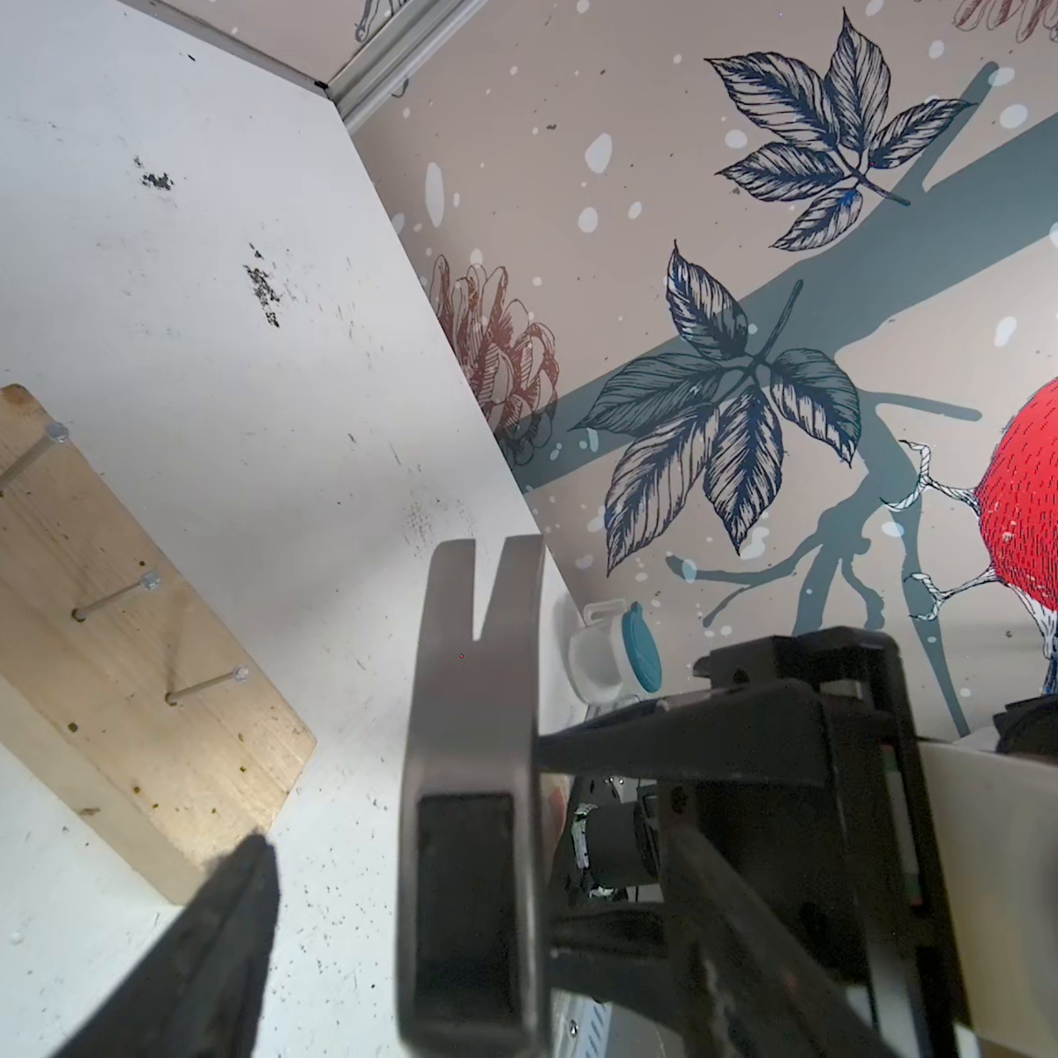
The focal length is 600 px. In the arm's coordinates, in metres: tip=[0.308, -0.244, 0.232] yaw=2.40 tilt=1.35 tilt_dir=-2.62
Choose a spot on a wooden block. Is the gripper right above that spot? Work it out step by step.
Wooden block: pixel (39, 622)
Going straight down, the gripper lands at: (468, 854)
Error right in the image ≈ -0.029 m
Error up in the image ≈ 0.093 m
Image right, in the arm's axes = (cos(yaw), sin(yaw)) = (cos(2.40), sin(2.40)) = (-0.737, 0.675)
Image up, in the arm's axes = (-sin(yaw), cos(yaw)) = (-0.675, -0.737)
Move = error right * image right + error up * image up = -0.029 * (-0.737, 0.675) + 0.093 * (-0.675, -0.737) = (-0.041, -0.088) m
Target = tip + move = (0.308, -0.244) + (-0.041, -0.088) = (0.267, -0.332) m
Length of the move = sqrt((-0.041)^2 + (-0.088)^2) = 0.097 m
Lined up (within 0.02 m)? 0.097 >= 0.02, so no
